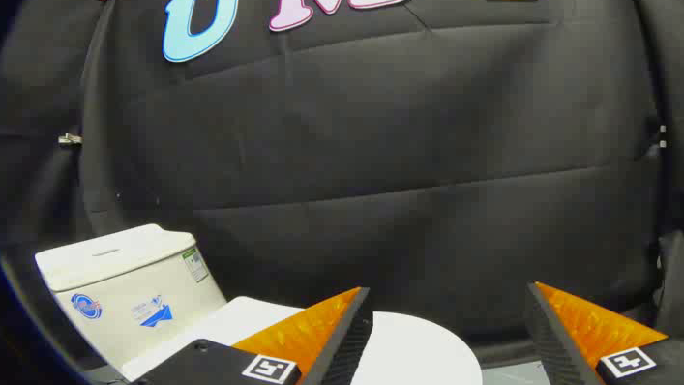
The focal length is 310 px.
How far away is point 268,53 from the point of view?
68.1 cm

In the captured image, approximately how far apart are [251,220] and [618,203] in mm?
907

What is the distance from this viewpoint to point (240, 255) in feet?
2.765

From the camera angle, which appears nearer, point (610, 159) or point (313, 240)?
point (610, 159)

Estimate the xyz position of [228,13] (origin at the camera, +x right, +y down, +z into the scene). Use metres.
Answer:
(-0.376, -0.532, 0.698)

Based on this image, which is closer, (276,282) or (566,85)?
(566,85)

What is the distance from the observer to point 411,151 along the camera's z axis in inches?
24.71

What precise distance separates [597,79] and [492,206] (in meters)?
0.406

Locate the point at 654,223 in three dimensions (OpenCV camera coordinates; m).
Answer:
(0.741, 0.132, 0.476)

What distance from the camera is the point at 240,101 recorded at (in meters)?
0.731

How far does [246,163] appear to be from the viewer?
762mm

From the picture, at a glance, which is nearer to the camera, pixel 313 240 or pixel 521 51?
pixel 521 51

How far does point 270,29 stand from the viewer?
667 mm

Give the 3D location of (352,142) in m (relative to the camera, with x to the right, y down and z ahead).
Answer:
(0.021, -0.121, 0.662)

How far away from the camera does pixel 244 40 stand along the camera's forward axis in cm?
69.7

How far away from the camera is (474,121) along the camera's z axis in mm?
571

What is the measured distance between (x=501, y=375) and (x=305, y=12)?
1177 mm

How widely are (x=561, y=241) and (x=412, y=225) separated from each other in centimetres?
34.6

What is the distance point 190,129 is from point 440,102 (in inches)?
27.16

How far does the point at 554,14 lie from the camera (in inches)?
17.65

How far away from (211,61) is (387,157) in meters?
0.582
